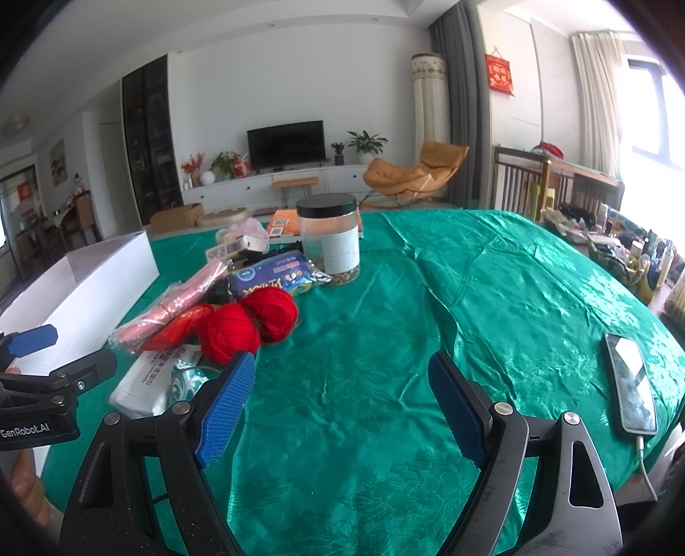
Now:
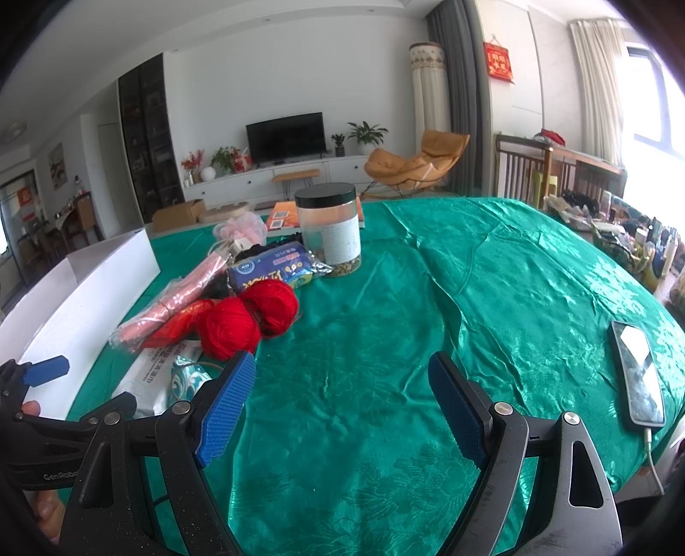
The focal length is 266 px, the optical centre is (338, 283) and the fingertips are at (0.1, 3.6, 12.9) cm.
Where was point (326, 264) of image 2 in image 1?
[325, 273]
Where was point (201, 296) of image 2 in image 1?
[201, 300]
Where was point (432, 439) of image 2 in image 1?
[427, 445]
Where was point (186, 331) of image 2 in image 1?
[186, 335]
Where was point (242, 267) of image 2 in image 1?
[243, 273]
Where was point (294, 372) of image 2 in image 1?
[293, 378]
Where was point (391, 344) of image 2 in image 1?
[388, 352]
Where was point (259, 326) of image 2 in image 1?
[259, 333]
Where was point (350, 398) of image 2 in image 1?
[347, 405]
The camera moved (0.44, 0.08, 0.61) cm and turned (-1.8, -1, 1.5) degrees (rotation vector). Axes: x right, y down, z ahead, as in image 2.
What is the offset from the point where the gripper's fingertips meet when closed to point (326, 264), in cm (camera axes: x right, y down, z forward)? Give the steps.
Match in image 1: (325, 273)
Lens distortion: small
Corrected for the turn = (325, 273) rotated by (1.8, 1, -1.5) degrees = (329, 265)
Disparity in x = 329 - 326 = 3 px, too small to triangulate
Depth by eye ≈ 35.6 cm
Right of the camera = (x - centre x) * depth / focal length = (326 - 338) * 35.6 / 266 = -1.6 cm
Down from the camera = (y - centre y) * depth / focal length = (264 - 283) * 35.6 / 266 = -2.5 cm
From the fingertips = (right, down, depth) - fingertips = (-1.6, -2.5, 35.6) - (0.1, 3.6, 12.9) = (-1.7, -6.1, 22.7) cm
Is that point where the fingertips would close? no
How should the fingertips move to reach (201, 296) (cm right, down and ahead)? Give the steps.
Match in image 1: (201, 300)
Lens distortion: too large to triangulate
Depth by eye ≈ 30.3 cm
Right of the camera ≈ -17.3 cm
Down from the camera ≈ 1.6 cm
From the fingertips = (right, down, depth) - fingertips = (-17.3, 1.6, 30.3) - (0.1, 3.6, 12.9) = (-17.4, -2.0, 17.4) cm
Is that point where the fingertips would close? no
